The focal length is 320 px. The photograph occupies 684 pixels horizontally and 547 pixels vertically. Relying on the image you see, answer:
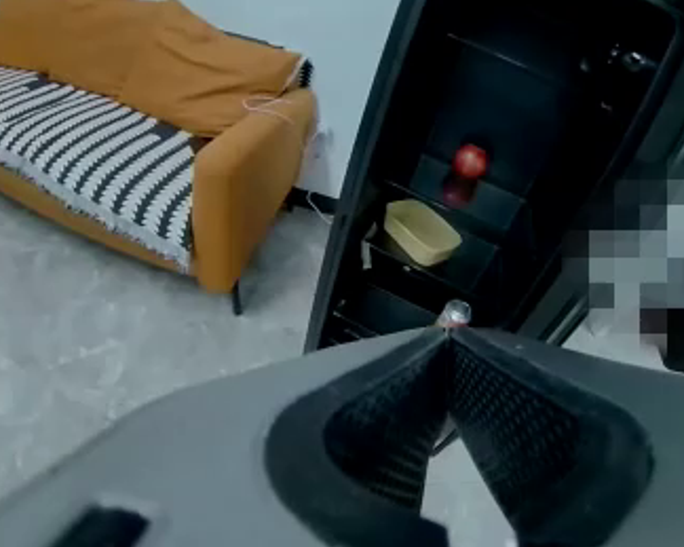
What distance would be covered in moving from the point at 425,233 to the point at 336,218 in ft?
0.707

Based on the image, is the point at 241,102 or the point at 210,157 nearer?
the point at 210,157

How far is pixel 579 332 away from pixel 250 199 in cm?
134.7

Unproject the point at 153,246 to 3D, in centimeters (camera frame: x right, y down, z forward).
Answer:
(-43.9, -4.2, 74.5)

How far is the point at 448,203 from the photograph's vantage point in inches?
26.83

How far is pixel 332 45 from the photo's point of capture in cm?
89.6

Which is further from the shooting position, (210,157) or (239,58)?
(239,58)

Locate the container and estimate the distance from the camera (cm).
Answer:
(419, 235), 65.1 cm

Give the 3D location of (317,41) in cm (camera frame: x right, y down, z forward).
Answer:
(-12.7, -75.1, 89.8)

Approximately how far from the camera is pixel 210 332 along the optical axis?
953mm

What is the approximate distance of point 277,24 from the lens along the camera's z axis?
0.886m

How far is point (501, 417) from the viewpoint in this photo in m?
0.083

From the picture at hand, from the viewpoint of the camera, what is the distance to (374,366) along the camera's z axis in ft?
0.290

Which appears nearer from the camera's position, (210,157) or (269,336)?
(210,157)

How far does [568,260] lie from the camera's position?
1.202 ft

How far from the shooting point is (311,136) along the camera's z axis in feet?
3.638

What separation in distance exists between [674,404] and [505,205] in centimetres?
72.2

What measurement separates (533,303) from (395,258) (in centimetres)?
28.1
